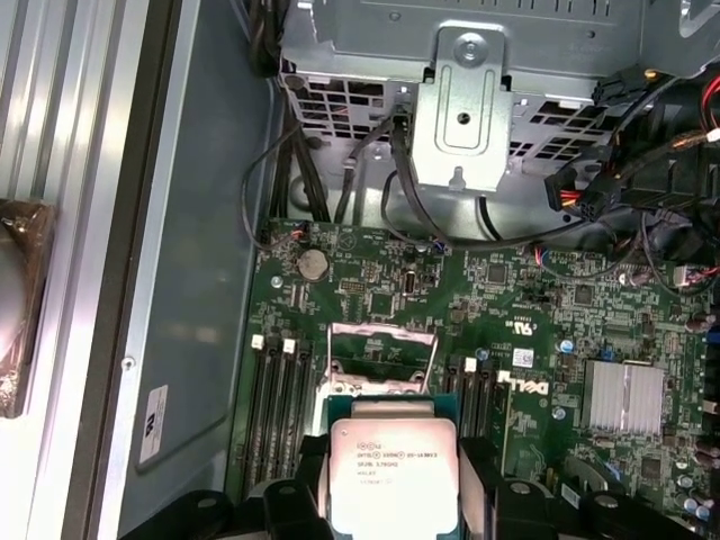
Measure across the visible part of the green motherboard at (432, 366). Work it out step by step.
Physical size ≈ 30.2 cm
Endpoints: (242, 359), (702, 378)
Size in the image = √((702 - 242)² + (378 - 359)²) = 460 px
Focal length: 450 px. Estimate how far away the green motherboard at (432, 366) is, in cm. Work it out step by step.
Distance = focal length · physical size / size in the image = 450 · 30.2 / 460 = 29.5 cm
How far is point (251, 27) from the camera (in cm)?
23.5
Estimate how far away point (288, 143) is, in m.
0.321
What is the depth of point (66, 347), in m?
0.329
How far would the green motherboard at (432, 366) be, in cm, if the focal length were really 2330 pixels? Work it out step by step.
Distance = focal length · physical size / size in the image = 2330 · 30.2 / 460 = 153.0 cm
